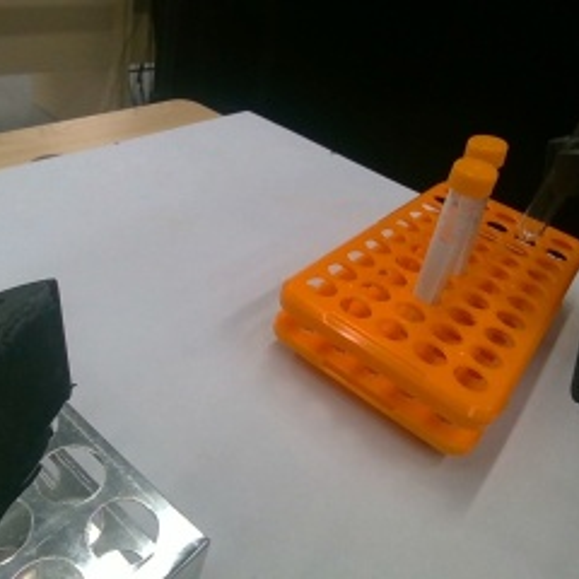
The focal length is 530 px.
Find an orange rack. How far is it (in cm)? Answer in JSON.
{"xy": [430, 358], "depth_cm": 27.0}
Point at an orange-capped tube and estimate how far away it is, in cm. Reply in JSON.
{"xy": [474, 177], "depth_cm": 24.3}
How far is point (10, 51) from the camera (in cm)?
152.6
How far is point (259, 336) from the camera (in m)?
0.32
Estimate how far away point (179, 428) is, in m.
0.26
